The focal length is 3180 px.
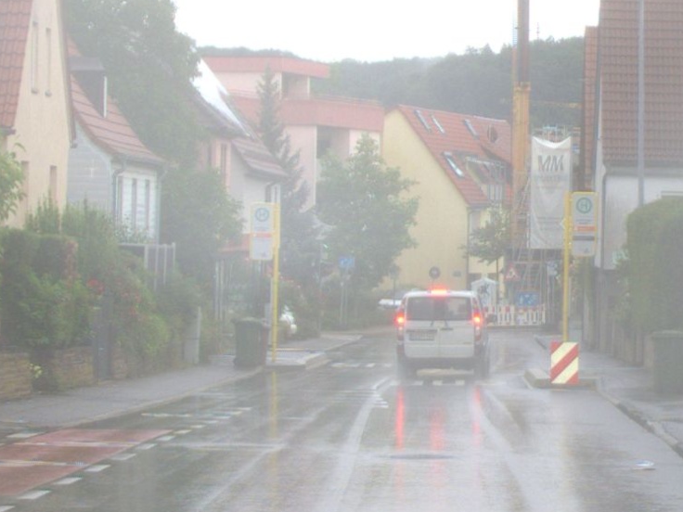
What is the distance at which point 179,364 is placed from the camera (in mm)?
62596

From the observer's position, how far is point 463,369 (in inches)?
2608

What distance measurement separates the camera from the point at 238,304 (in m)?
70.4

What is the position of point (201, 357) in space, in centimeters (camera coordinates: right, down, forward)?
(-295, 213, 6724)

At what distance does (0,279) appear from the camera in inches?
1678

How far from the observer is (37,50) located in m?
59.3

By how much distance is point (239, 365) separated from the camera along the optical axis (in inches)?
2834

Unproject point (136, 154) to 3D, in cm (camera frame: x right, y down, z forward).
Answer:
(-477, -235, 7442)

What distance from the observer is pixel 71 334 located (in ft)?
168

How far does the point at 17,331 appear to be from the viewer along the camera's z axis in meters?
46.9

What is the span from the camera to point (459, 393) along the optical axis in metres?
66.2
